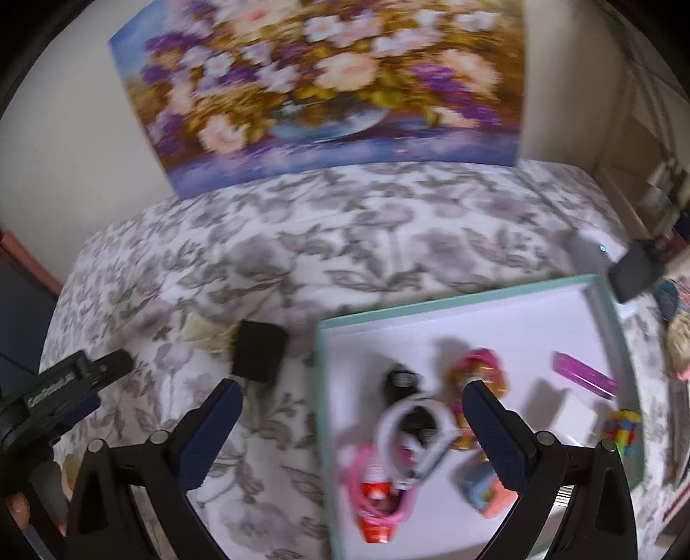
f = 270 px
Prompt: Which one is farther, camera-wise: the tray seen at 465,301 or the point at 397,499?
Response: tray seen at 465,301

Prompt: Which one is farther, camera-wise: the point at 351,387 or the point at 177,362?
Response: point at 177,362

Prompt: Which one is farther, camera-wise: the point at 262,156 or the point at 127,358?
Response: point at 262,156

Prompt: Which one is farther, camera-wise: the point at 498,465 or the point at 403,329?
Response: point at 403,329

